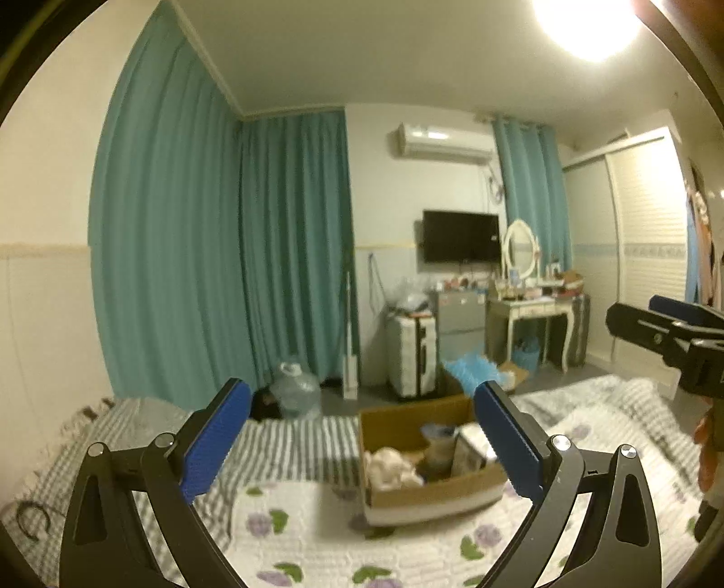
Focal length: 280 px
I want to know how far pixel (242, 301) is from the camera. In metres, please. Answer in a sentence. Answer: The camera is separated from pixel (242, 301) by 1.96 metres.
Which one is more distant from the lens: pixel (148, 322) or pixel (361, 386)? Answer in a sentence. Answer: Between pixel (148, 322) and pixel (361, 386), the greater distance from the camera belongs to pixel (361, 386).
the depth at pixel (498, 169) (metres)? Answer in a sentence. Answer: Along the camera's viewing axis, pixel (498, 169) is 2.09 metres out.
Pixel (446, 190): more than 0.87 metres from the lens or not? Answer: yep
distance camera pixel (461, 348)
In metres, please. Answer in a sentence. Answer: Measured from the camera, pixel (461, 348) is 1.81 metres away.
How far from the camera would you say pixel (552, 228) is (metres)? Answer in a sentence. Answer: From where the picture was taken, pixel (552, 228) is about 2.10 metres away.
